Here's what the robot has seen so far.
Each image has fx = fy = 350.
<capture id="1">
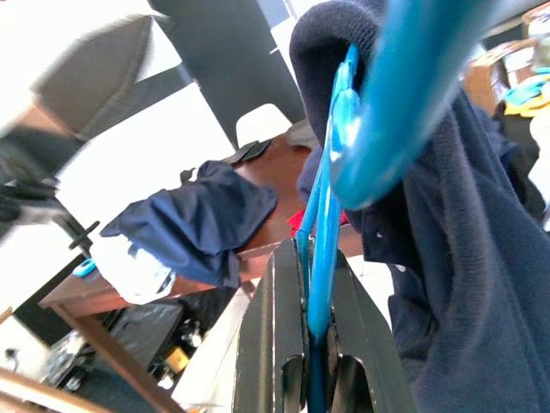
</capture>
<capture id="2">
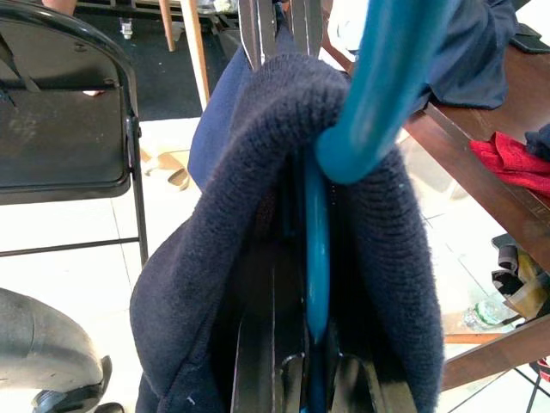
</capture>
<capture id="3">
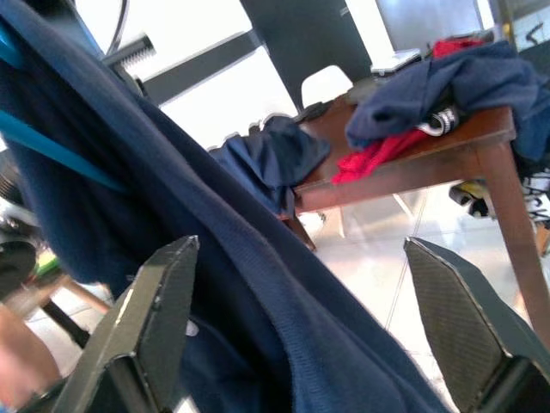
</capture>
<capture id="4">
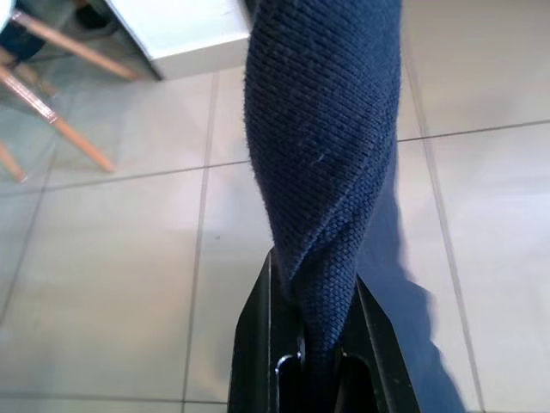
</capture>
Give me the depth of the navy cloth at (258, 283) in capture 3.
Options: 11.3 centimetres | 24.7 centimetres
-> 11.3 centimetres
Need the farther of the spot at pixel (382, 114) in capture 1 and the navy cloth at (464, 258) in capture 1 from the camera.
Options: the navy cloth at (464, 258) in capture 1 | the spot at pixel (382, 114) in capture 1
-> the navy cloth at (464, 258) in capture 1
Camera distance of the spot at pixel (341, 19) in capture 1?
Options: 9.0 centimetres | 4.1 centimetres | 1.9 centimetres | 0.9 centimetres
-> 9.0 centimetres
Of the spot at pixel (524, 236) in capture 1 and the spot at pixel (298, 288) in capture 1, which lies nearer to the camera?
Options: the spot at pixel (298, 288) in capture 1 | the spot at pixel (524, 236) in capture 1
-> the spot at pixel (298, 288) in capture 1
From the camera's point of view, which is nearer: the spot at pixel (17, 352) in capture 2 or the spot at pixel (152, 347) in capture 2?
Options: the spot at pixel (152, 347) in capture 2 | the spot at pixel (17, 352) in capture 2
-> the spot at pixel (152, 347) in capture 2
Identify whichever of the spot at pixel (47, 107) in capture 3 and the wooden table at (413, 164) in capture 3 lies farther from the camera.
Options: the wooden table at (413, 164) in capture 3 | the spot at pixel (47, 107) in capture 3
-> the wooden table at (413, 164) in capture 3
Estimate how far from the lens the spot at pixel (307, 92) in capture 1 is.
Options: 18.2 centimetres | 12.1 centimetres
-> 12.1 centimetres
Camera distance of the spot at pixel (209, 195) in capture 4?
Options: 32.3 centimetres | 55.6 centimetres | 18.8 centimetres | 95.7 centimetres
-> 95.7 centimetres
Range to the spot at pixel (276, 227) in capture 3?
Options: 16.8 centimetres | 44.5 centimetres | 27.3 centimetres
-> 16.8 centimetres
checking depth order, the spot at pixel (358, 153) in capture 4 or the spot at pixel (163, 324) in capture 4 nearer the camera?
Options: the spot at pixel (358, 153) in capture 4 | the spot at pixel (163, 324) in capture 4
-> the spot at pixel (358, 153) in capture 4
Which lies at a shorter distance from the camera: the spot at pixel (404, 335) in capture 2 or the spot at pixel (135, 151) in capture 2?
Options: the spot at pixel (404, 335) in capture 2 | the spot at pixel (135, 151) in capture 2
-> the spot at pixel (404, 335) in capture 2
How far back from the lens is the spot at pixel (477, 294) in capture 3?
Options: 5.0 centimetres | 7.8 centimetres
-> 7.8 centimetres
